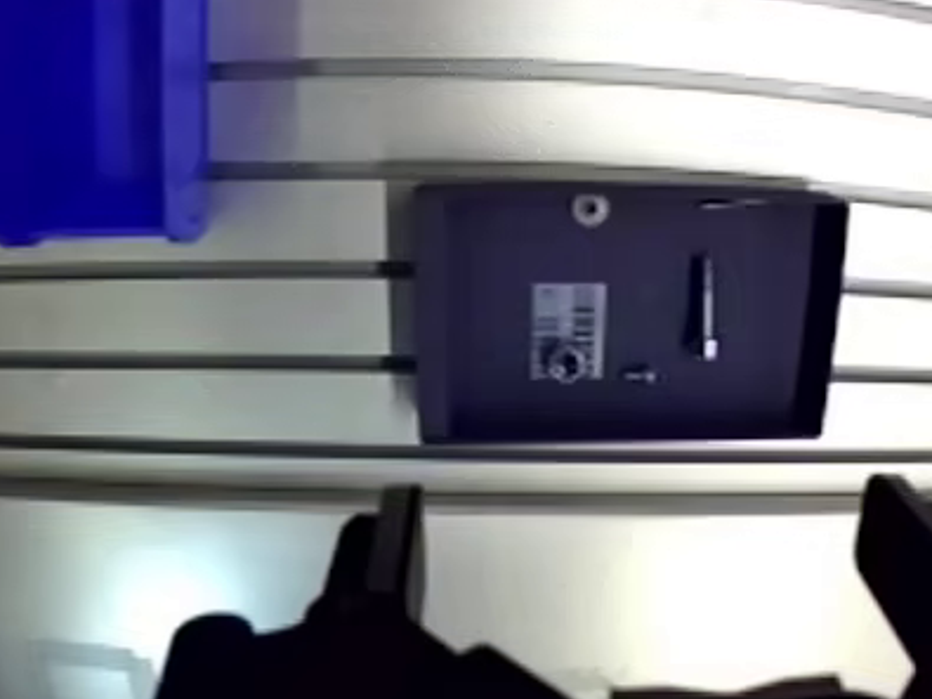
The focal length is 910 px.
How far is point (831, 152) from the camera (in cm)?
42.6
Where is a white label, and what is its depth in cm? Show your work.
Location: (569, 315)
Endpoints: (568, 284), (568, 383)
Size in the image = 383 - 284 = 99 px
Real size ≈ 5.0 cm
Depth = focal length × real size / size in the image = 910 × 5.0 / 99 = 46.0 cm
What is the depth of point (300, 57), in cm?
40.2
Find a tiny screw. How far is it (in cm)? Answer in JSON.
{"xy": [642, 371], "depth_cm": 45.8}
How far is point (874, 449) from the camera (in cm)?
49.5
